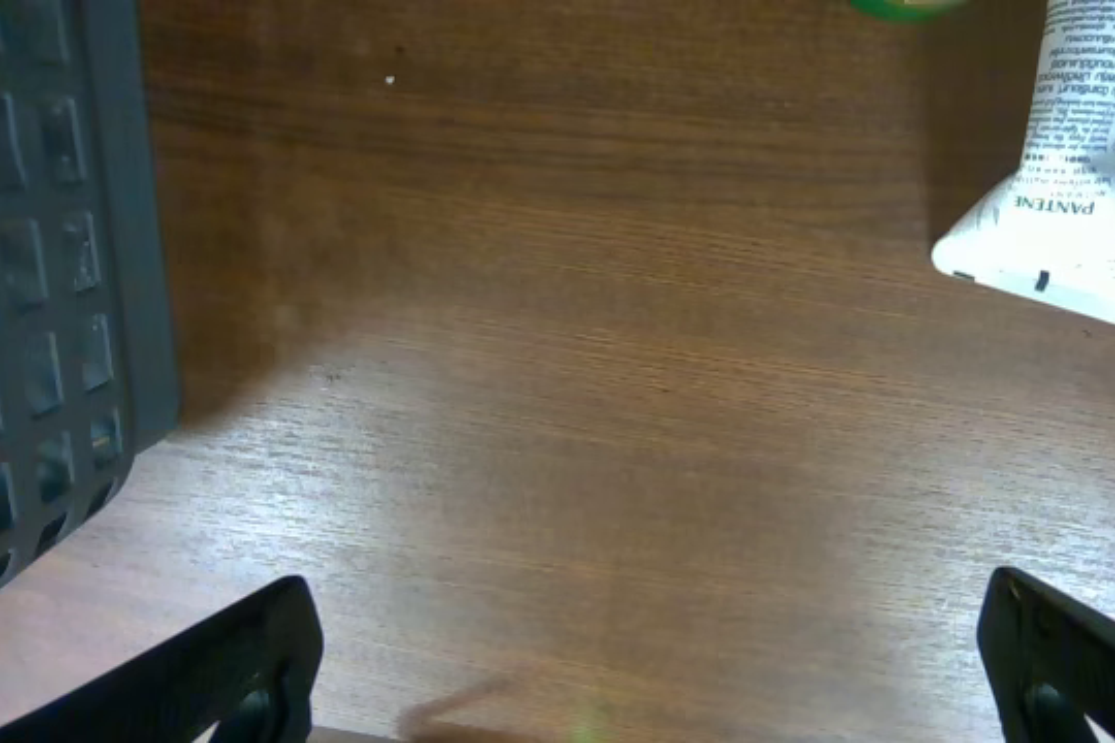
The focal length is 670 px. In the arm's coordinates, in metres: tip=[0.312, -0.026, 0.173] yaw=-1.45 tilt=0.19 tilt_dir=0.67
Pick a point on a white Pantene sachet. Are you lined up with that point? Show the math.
White Pantene sachet: pixel (1062, 238)
Where the gripper would land: (697, 325)
Gap right in the image ≈ 0.113 m
Gap up in the image ≈ 0.042 m
Image right, in the arm's axes = (cos(yaw), sin(yaw)) = (cos(-1.45), sin(-1.45)) = (0.121, -0.993)
Image up, in the arm's axes = (-sin(yaw), cos(yaw)) = (0.993, 0.121)
Move = gap right × image right + gap up × image up = 0.113 × (0.121, -0.993) + 0.042 × (0.993, 0.121) = (0.055, -0.107) m
New position = tip + move = (0.312, -0.026) + (0.055, -0.107) = (0.367, -0.133) m
Length of the move = √(0.055² + (-0.107)²) = 0.120 m
Lined up (within 0.02 m)? 0.120 ≥ 0.02, so no
